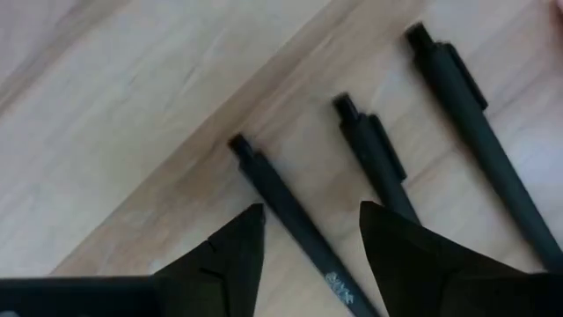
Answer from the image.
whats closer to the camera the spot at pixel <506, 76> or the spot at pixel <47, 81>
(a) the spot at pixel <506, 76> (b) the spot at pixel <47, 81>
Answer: b
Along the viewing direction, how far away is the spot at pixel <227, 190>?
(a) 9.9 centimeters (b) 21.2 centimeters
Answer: a
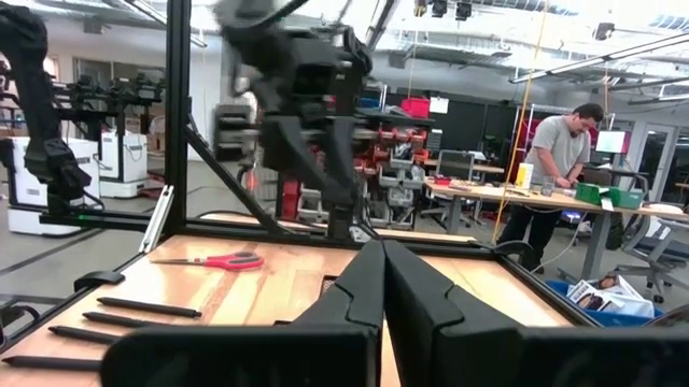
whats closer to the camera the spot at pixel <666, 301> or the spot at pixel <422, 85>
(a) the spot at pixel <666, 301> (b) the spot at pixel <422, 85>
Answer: a
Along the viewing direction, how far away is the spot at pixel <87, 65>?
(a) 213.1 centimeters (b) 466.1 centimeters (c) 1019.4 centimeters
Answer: b
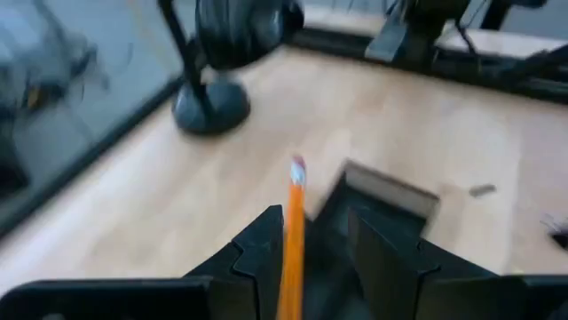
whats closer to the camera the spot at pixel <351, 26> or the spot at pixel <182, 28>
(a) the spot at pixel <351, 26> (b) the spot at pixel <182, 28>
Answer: b
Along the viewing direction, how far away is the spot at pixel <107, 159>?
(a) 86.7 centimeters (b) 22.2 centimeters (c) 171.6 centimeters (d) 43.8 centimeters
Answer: d
